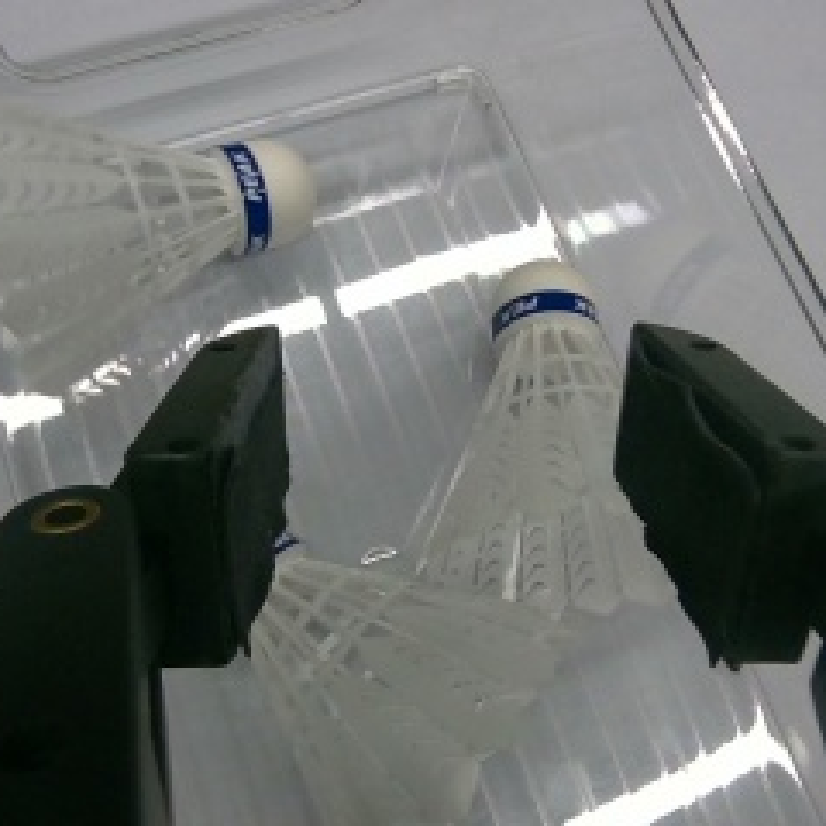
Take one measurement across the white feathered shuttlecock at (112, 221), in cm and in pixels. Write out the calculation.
Real size ≈ 5.5 cm
Endpoints: (91, 367), (124, 142)
Apparent size = √((124 − 91)² + (367 − 142)²) = 227 px
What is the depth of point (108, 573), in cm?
6.7
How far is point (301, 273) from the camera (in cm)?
19.8
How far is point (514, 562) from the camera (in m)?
0.134
